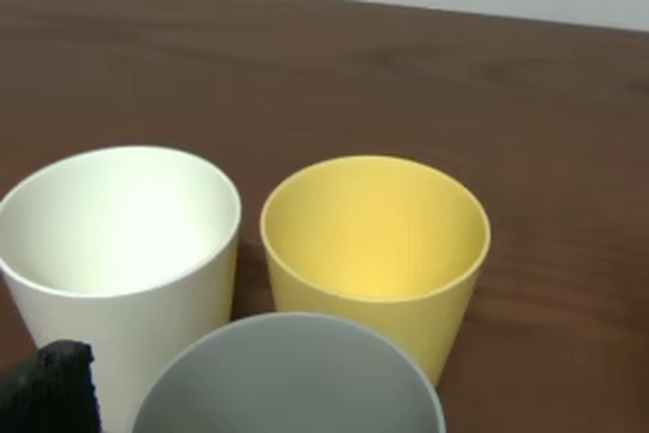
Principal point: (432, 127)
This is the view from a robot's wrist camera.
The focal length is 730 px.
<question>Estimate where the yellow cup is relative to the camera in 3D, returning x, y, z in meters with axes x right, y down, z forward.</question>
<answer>(-0.025, 0.039, 0.288)</answer>
